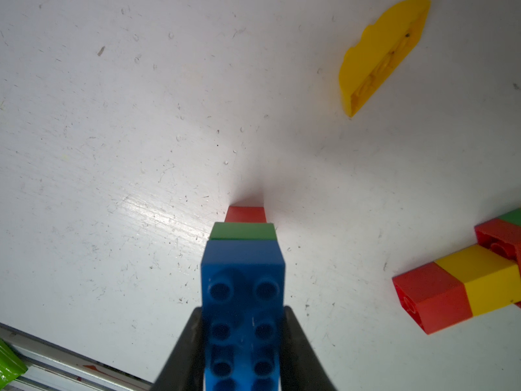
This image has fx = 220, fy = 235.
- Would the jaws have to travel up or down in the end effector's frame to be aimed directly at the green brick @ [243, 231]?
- up
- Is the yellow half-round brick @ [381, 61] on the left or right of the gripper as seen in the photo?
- right
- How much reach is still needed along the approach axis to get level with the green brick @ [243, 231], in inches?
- approx. 0.9 inches
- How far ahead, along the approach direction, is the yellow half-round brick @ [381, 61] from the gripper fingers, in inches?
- approx. 3.7 inches
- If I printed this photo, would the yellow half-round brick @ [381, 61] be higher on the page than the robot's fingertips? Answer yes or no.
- yes
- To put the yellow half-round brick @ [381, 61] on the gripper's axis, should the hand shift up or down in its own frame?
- up
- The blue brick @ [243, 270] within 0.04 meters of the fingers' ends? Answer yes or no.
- yes
